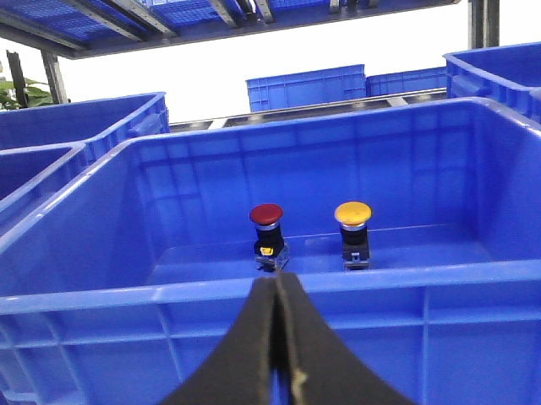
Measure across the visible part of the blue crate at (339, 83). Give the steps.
Actual size ≈ 40.8 cm
Edge pixels: (248, 96), (365, 80)
Size in pixels = √((365 - 248)² + (96 - 80)²) = 118 px
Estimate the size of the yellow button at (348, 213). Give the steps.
Actual size ≈ 3.8 cm
Edge pixels: (335, 213), (371, 213)
Size in pixels = 371 - 335 = 36 px
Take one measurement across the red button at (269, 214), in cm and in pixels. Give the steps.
Actual size ≈ 3.7 cm
Edge pixels: (250, 214), (282, 214)
Size in pixels = 282 - 250 = 32 px
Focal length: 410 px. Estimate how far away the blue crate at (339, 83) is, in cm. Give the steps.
Depth = focal length × actual size / size in pixels = 410 × 40.8 / 118 = 141.8 cm
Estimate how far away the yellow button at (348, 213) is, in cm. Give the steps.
Depth = focal length × actual size / size in pixels = 410 × 3.8 / 36 = 43.3 cm
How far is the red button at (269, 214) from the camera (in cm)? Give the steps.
Depth = focal length × actual size / size in pixels = 410 × 3.7 / 32 = 47.4 cm
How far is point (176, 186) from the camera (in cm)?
52.9
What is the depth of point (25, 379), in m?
0.251
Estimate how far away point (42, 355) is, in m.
0.243
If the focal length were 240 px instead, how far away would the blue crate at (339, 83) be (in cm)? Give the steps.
Depth = focal length × actual size / size in pixels = 240 × 40.8 / 118 = 83.0 cm
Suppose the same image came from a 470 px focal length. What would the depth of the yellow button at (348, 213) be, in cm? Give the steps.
Depth = focal length × actual size / size in pixels = 470 × 3.8 / 36 = 49.6 cm
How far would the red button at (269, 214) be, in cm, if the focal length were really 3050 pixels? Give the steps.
Depth = focal length × actual size / size in pixels = 3050 × 3.7 / 32 = 352.7 cm
